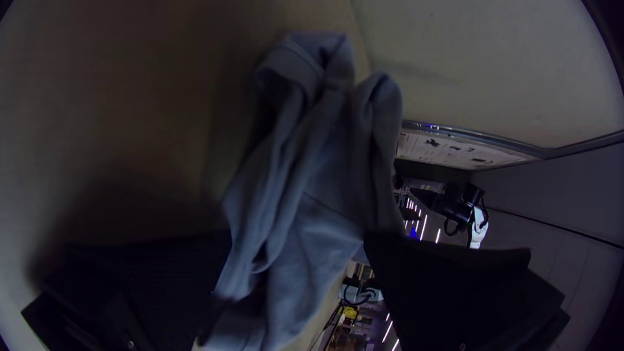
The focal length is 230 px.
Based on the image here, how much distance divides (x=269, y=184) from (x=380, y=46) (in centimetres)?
51.0

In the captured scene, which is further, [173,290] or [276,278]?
[276,278]

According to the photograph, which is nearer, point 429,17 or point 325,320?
point 429,17

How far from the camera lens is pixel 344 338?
3.561 m

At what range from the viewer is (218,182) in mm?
110

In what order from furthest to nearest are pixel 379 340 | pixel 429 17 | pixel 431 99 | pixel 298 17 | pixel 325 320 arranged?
1. pixel 379 340
2. pixel 431 99
3. pixel 325 320
4. pixel 429 17
5. pixel 298 17

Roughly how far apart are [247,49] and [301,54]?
0.031 m

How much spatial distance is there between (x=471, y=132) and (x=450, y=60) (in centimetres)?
66.9

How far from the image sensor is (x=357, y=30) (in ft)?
1.212

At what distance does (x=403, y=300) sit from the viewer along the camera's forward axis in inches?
2.64

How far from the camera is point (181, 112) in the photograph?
0.083 metres

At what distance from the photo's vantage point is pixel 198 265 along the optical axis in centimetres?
7.1

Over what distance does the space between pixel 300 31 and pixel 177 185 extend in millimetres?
158

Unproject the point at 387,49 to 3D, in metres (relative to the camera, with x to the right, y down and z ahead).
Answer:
(0.218, -0.313, 0.449)

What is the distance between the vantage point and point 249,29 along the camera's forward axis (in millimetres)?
107

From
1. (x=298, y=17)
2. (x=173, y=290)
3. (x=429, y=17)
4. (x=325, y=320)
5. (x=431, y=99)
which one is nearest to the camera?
(x=173, y=290)

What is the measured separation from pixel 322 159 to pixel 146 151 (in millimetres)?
78

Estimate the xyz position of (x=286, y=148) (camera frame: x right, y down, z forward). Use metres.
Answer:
(-0.005, -0.014, 0.102)

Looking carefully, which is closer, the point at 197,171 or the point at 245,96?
the point at 197,171

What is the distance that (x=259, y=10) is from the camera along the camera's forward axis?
0.109 meters

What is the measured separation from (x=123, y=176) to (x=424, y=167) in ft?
8.695

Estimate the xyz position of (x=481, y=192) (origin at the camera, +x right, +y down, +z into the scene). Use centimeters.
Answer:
(54.2, 4.0, 49.7)

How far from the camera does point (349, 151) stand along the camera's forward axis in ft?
0.345
